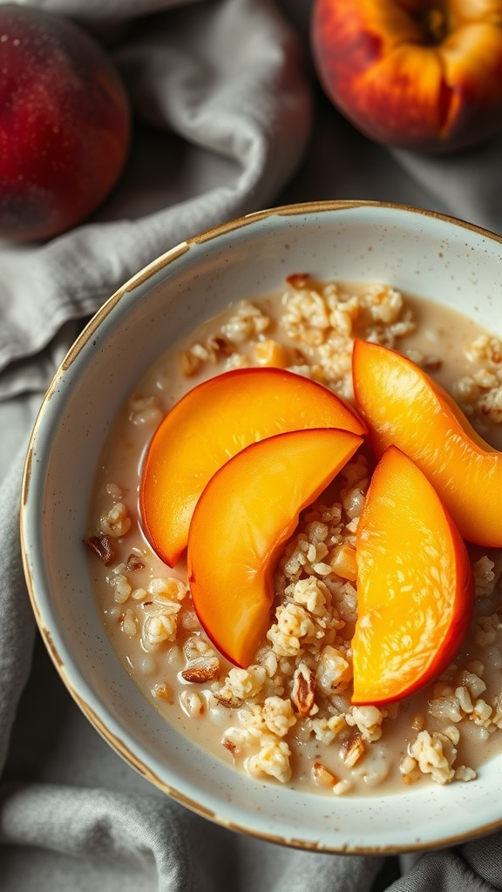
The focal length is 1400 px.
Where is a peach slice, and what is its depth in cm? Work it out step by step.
Pixel: (407, 585)
Edges: (400, 698), (409, 458)
Size in the image = √((409 − 400)² + (698 − 458)²) = 240 px
True size ≈ 6.3 cm
Distance from the camera = focal length × true size / size in the image = 1400 × 6.3 / 240 = 36.8 cm
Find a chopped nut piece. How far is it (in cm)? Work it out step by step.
Pixel: (303, 691)
Edges: (301, 663), (306, 714)
Size in the image = √((306 − 301)² + (714 − 663)²) = 51 px
True size ≈ 1.4 cm
Distance from the camera = focal length × true size / size in the image = 1400 × 1.4 / 51 = 38.4 cm
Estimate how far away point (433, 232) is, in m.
0.406
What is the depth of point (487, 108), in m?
0.427
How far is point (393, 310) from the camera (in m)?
0.410
